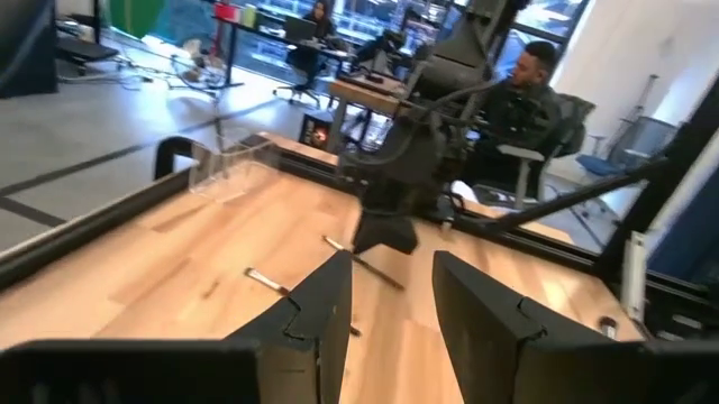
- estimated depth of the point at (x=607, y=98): 3.5 m
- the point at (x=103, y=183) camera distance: 2.0 m
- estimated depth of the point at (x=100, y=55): 3.4 m
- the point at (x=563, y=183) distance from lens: 3.5 m
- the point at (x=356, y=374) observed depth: 0.3 m
